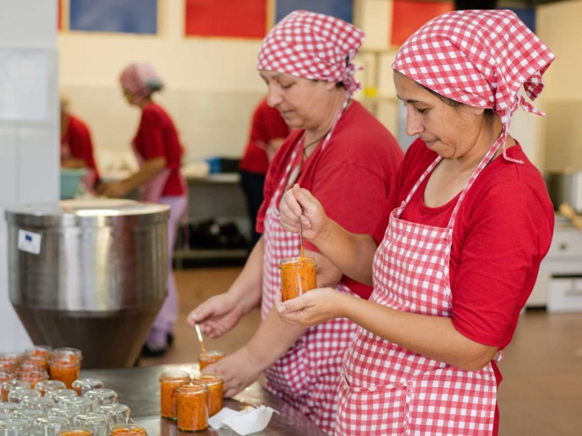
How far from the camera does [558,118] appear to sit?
30.9 ft

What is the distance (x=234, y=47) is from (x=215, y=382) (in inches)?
278

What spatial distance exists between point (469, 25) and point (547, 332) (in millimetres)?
4676

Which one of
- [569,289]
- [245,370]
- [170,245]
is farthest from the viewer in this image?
[569,289]

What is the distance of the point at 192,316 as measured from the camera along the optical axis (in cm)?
222

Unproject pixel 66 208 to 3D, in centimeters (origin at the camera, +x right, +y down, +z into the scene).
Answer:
(-71, -3, 263)

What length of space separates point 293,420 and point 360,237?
44 cm

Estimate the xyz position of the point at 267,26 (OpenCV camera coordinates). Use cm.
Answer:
(-25, -199, 862)

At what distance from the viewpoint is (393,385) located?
165 centimetres

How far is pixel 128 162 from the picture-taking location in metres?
8.03

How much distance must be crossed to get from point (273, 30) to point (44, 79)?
1.59 m

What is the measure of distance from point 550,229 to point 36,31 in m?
2.42

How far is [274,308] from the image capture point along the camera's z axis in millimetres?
1957

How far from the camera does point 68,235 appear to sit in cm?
250

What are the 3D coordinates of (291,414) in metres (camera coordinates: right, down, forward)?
(0.00, 0.45, 1.91)

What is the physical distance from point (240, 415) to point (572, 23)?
833 centimetres

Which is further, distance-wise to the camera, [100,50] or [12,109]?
[100,50]

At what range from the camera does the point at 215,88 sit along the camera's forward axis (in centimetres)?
860

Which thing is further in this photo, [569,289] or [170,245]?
[569,289]

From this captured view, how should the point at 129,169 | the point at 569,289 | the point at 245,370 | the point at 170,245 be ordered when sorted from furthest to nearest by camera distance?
1. the point at 129,169
2. the point at 569,289
3. the point at 170,245
4. the point at 245,370

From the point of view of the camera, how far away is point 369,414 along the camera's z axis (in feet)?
5.46

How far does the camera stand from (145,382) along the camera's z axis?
83.9 inches

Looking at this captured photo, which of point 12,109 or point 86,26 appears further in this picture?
point 86,26
